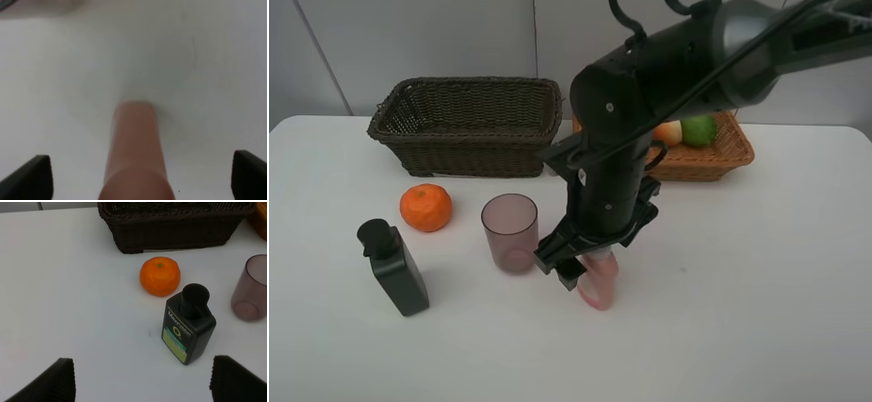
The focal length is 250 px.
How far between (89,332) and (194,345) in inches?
6.98

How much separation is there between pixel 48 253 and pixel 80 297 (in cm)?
14.0

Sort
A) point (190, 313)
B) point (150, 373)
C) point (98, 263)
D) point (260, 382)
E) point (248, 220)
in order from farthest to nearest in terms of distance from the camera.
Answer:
point (248, 220) → point (98, 263) → point (150, 373) → point (190, 313) → point (260, 382)

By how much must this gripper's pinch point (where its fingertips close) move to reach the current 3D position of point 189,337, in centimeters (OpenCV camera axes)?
(6.5, 1.4, 20.3)

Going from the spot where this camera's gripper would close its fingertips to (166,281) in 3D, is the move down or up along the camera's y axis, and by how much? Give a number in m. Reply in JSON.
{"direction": "up", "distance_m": 0.068}

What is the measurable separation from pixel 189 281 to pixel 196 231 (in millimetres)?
102

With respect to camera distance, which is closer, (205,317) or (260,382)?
(260,382)

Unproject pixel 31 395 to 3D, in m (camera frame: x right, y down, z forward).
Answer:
(-0.035, 0.031, 0.085)

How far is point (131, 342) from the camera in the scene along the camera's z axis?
0.409 meters

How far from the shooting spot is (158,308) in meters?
0.451

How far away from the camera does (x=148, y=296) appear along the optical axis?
468 mm

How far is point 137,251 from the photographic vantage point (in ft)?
1.748

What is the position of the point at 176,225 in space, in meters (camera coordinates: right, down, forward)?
(0.076, -0.148, 0.478)

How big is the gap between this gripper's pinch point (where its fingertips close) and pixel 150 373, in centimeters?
26.6

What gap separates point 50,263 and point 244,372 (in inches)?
18.88

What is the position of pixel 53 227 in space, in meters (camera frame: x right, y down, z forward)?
(-0.188, -0.174, 0.582)

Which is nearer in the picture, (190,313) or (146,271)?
(190,313)

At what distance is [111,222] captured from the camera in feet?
1.495

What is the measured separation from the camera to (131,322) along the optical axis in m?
0.432

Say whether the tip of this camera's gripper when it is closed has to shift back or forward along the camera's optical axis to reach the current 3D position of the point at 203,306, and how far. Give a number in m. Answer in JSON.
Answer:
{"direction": "forward", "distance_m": 0.174}

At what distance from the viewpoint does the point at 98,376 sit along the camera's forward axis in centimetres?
37.5

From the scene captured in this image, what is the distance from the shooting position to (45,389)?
0.293ft

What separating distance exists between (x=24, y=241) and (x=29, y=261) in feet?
0.220

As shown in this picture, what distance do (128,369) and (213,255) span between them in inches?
12.13

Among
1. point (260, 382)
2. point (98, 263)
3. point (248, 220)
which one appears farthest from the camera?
point (248, 220)

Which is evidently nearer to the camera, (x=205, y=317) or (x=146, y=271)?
(x=205, y=317)

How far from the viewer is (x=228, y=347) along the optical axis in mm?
405
